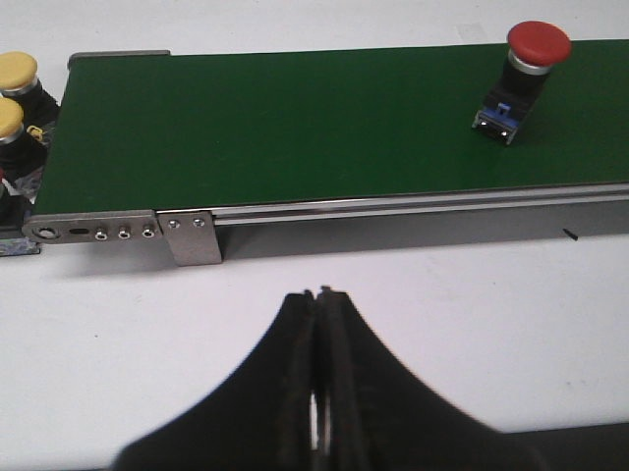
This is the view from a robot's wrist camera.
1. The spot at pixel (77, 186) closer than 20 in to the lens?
yes
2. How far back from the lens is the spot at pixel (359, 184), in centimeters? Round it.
roughly 32 cm
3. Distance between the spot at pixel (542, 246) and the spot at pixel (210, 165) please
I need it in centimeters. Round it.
roughly 26 cm
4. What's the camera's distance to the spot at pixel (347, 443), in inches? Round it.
roughly 3 in
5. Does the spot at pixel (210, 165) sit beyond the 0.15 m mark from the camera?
yes
